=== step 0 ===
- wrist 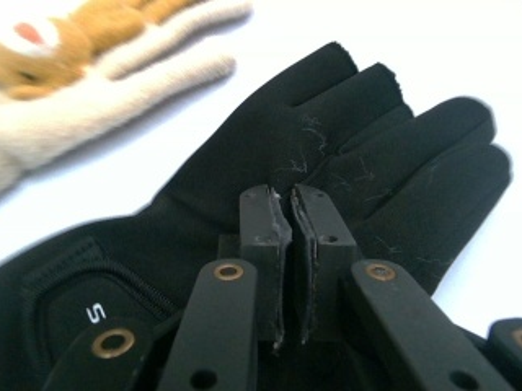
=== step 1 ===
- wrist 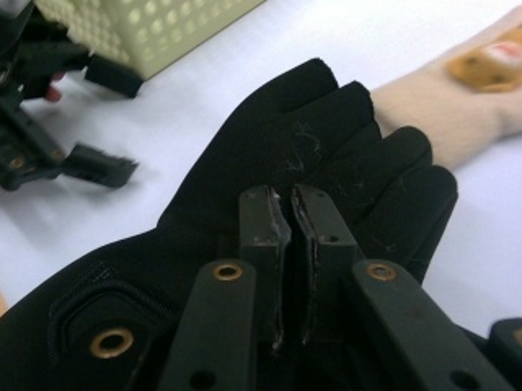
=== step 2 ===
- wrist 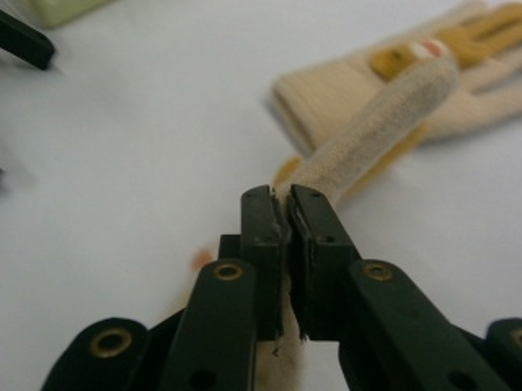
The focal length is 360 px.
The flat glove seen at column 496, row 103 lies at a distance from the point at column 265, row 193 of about 0.180 m.
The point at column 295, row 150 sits 0.211 m from the camera.
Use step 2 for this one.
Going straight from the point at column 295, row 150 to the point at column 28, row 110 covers 0.173 m.
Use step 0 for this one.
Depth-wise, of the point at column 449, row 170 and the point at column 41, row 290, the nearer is the point at column 41, row 290.
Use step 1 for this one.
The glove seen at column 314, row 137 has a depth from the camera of 0.156 m.
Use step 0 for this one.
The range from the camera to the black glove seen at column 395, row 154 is 0.136 m.
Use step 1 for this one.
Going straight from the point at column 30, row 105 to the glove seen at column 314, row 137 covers 0.269 m.
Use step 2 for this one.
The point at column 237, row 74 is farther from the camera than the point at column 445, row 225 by 0.053 m.
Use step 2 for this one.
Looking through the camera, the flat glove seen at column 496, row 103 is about 0.212 m away.
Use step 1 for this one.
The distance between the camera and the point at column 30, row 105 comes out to 0.298 m.
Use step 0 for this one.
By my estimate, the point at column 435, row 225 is 0.119 m from the camera.
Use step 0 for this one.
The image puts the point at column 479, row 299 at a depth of 0.128 m.
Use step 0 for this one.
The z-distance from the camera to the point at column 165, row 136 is 0.156 m.
